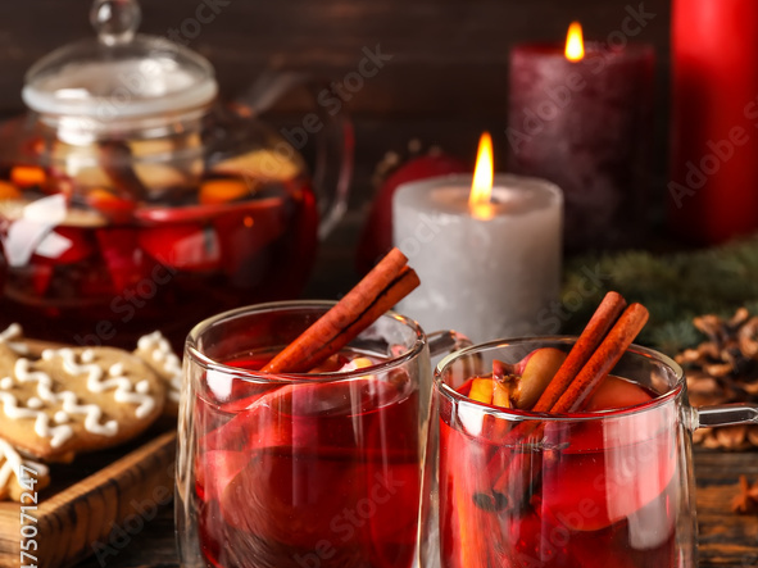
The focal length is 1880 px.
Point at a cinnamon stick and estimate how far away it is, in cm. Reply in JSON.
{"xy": [348, 316], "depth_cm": 65.4}
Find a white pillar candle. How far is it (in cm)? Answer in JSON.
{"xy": [481, 255], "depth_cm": 85.1}
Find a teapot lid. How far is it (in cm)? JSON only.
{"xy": [119, 72], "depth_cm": 87.8}
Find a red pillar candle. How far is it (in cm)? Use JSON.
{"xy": [725, 58], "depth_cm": 102.7}
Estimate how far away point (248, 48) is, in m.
1.13
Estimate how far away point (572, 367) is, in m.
0.63
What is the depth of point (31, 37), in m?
1.12
